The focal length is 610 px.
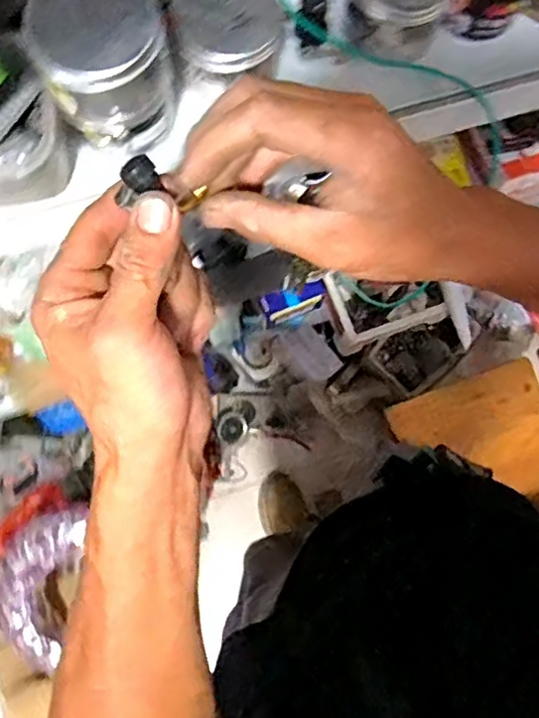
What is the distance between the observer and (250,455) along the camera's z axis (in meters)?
1.515

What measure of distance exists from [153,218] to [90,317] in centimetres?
5.3

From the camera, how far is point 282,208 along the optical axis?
27.5 cm

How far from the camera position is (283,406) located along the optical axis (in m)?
1.552

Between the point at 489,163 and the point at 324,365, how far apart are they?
2.307 feet

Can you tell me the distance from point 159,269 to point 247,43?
264mm

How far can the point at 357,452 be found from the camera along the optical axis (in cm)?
143.0

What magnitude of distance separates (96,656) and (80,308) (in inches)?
6.60

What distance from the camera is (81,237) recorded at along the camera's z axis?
0.282 m

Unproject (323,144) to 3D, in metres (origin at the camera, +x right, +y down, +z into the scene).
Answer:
(0.022, -0.089, 0.243)

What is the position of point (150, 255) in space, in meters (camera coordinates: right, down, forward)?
(-0.052, -0.046, 0.261)

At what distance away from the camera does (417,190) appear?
27.2cm

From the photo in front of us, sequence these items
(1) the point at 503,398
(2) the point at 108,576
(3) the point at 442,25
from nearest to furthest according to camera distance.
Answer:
(2) the point at 108,576
(3) the point at 442,25
(1) the point at 503,398

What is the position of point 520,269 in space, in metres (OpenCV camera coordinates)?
(0.128, -0.047, 0.310)

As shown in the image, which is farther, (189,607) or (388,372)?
(388,372)

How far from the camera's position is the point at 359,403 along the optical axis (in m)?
1.354

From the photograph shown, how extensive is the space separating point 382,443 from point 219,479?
387mm

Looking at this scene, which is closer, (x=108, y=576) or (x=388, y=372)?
(x=108, y=576)

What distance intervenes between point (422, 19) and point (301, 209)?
0.302m

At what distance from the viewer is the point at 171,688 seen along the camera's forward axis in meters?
0.328

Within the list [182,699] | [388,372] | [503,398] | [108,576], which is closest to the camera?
[108,576]

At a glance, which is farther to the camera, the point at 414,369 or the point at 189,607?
the point at 414,369

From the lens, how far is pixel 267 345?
5.060 ft
